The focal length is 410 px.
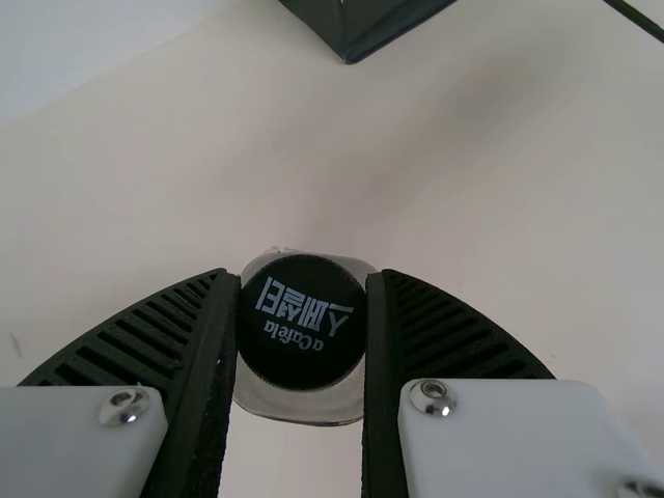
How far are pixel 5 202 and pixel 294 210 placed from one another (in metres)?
0.236

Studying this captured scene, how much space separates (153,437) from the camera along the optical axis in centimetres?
6.3

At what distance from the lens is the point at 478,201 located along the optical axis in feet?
1.139

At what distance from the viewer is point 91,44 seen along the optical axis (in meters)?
0.354

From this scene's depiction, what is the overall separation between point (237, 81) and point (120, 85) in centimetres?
10.7

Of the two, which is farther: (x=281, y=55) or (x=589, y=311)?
(x=281, y=55)

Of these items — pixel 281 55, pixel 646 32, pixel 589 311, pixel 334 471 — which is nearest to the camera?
pixel 334 471

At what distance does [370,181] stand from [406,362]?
0.278m

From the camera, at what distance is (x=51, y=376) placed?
77 mm

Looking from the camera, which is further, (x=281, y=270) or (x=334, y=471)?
(x=334, y=471)

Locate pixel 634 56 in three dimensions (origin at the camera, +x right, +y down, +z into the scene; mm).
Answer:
(313, -193, 415)

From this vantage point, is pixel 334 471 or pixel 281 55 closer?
pixel 334 471

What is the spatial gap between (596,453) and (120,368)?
84mm

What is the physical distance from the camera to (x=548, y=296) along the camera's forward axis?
1.049 feet

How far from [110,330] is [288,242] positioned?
0.239m

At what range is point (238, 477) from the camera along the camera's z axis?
0.266 metres

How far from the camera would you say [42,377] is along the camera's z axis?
77 millimetres

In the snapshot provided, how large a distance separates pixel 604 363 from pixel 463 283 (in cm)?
11.9

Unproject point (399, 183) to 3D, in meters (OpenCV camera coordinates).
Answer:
(0.059, -0.052, 0.350)

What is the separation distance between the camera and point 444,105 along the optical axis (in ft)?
1.255

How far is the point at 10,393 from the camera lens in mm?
67

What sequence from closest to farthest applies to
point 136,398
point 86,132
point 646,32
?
point 136,398
point 86,132
point 646,32

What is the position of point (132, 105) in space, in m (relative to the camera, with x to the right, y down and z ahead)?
(-0.183, -0.126, 0.367)
